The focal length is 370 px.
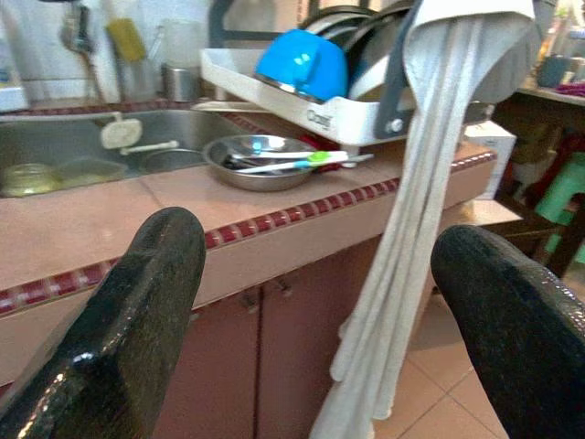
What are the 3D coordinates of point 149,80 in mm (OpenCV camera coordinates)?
(-280, -267, 697)

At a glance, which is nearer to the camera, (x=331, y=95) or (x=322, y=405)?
(x=331, y=95)

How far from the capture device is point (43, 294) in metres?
0.265

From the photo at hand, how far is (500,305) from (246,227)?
30.2 centimetres

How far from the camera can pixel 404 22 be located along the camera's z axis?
0.389 metres

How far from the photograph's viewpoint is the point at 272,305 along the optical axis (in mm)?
527

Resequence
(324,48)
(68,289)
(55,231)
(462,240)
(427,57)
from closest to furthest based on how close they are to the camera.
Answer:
(462,240) → (68,289) → (55,231) → (427,57) → (324,48)

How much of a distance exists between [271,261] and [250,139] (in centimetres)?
17.8

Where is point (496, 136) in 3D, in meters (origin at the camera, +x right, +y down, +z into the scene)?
(0.550, -0.229, 0.997)

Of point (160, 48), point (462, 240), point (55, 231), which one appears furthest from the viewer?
point (160, 48)

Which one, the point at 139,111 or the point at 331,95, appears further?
the point at 139,111

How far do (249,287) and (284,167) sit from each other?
0.471 feet

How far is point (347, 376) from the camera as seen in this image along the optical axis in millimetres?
609

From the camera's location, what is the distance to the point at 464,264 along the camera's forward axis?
0.290 ft

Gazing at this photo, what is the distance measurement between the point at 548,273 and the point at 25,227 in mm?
395

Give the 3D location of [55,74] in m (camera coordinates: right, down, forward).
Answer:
(-0.442, -0.268, 0.668)

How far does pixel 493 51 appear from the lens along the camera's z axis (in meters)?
0.420

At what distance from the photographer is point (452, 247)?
95 mm

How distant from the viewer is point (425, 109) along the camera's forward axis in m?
0.433

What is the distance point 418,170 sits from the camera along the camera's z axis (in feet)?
1.499

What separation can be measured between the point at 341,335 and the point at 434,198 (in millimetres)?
305

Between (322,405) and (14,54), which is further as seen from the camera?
(322,405)

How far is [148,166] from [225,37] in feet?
1.030
